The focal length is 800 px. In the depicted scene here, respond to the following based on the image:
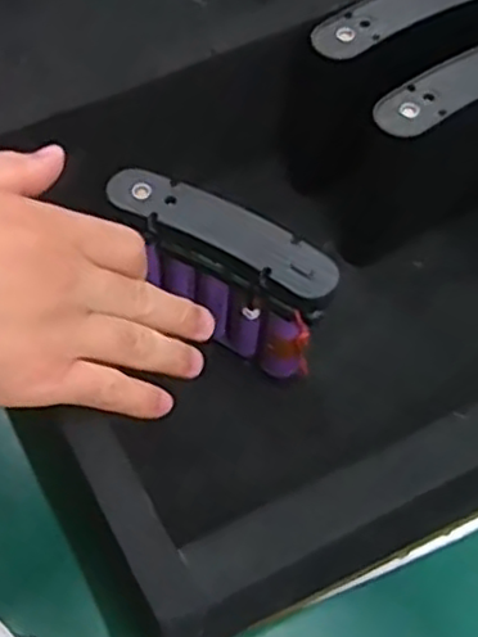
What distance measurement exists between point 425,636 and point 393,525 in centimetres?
5.8

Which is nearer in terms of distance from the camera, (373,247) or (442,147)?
(442,147)

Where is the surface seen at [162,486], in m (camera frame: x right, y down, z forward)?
(-0.038, 0.084, 0.393)

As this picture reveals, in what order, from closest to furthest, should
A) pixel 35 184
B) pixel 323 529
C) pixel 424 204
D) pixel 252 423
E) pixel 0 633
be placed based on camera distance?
pixel 323 529 → pixel 35 184 → pixel 0 633 → pixel 252 423 → pixel 424 204

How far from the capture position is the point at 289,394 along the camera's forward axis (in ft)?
1.504

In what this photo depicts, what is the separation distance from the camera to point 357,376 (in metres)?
0.474

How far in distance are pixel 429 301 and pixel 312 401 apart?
10.7cm

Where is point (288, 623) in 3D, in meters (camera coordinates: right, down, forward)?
(0.026, 0.159, 0.404)

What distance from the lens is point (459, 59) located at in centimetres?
45.9

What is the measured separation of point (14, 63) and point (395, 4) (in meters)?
0.262

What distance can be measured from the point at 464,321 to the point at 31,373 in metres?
0.295

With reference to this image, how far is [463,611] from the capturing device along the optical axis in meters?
0.411

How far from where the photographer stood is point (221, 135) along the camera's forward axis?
52.4 cm

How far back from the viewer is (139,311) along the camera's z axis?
35.0cm

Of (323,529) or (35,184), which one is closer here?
(323,529)

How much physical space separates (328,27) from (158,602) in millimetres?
324

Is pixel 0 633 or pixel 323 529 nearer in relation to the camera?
pixel 323 529

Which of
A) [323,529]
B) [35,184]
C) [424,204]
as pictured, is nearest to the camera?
[323,529]

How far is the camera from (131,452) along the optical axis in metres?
0.397

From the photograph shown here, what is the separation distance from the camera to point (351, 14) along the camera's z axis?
18.64 inches

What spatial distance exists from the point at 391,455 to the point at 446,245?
0.755 feet

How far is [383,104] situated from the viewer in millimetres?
437

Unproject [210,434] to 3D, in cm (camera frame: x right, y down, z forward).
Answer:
(-1.6, 6.2, 42.4)
